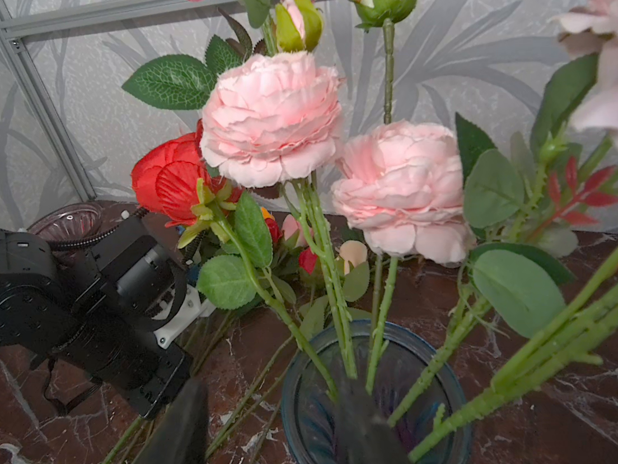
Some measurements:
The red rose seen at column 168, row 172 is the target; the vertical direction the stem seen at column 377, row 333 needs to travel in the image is up.
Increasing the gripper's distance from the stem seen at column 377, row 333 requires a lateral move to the left.
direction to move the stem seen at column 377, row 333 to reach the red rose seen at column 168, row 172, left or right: left
